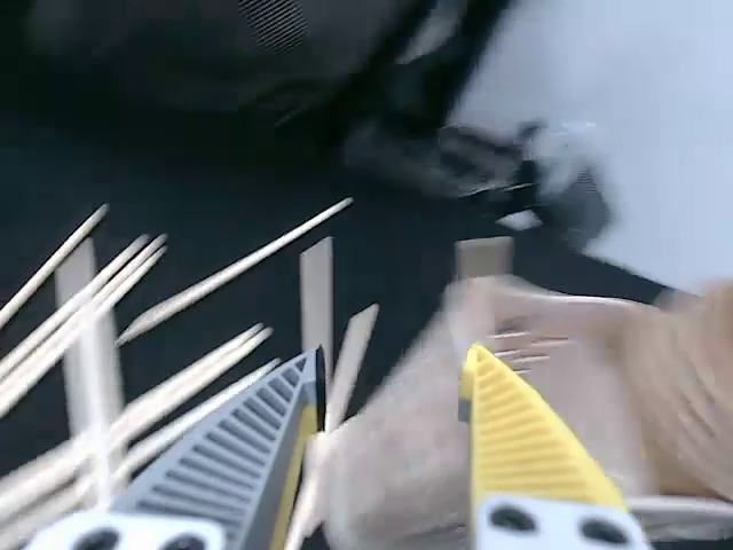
Operator: Is it the spot at [266, 238] or the spot at [574, 465] that's farther from the camera?
Robot: the spot at [266, 238]
Operator: For this image, determine the depth of the spot at [215, 214].
Robot: about 37.4 cm
Operator: In the actual world, the spot at [133, 133] is how far from the spot at [215, 214]?
Robot: about 9.5 cm
Operator: How far does the spot at [79, 460] lie from the point of view of this shot?
Robot: about 25.1 cm
Operator: Measure the straight-line distance from the spot at [79, 460] to the spot at [574, 465].
Robot: about 24.2 cm
Operator: Give me the depth of the spot at [133, 133].
Robot: about 39.6 cm
